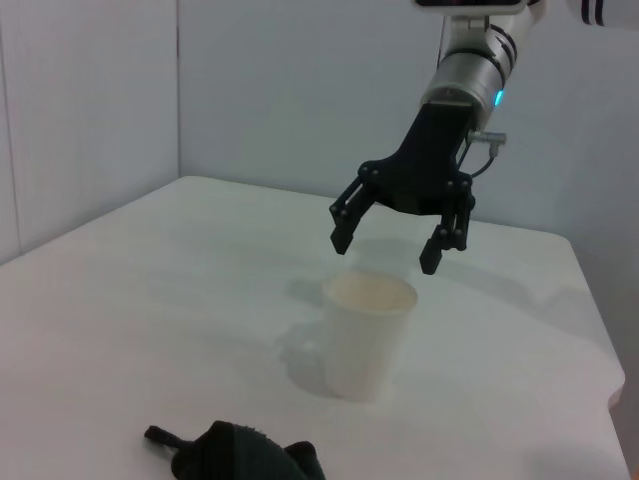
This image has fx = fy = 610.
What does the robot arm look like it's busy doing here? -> Reaching for or releasing a cup
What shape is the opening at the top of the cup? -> Round
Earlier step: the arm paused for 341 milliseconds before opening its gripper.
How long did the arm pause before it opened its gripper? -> 341 milliseconds
Which one's further back, pixel (296,341) or the cup located at (366,335)? -> pixel (296,341)
what is distance between pixel (561,266) and the cup located at (366,335)
Report lengths in cm. Number only. -> 43.9
Which is nearest the camera out of pixel (561,266) and pixel (317,450)? -> pixel (317,450)
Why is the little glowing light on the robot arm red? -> It's not red; it's blue
